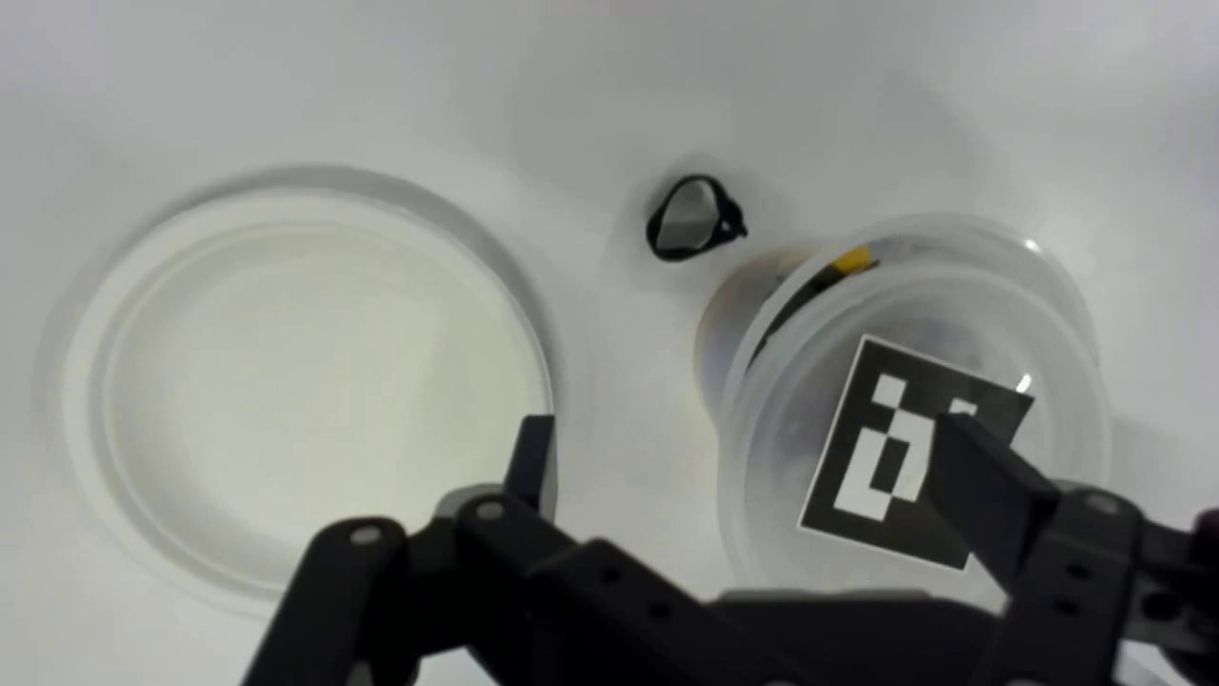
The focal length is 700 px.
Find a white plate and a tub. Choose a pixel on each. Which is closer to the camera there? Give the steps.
White plate: pixel (305, 380), depth ≈ 23.0 cm
Tub: pixel (723, 332), depth ≈ 26.0 cm
Depths: 23.0 < 26.0
Closer to the camera: white plate
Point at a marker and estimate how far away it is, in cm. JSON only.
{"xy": [880, 456], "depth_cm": 19.6}
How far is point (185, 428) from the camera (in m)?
0.228
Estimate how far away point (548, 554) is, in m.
0.098
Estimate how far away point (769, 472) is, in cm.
19.3
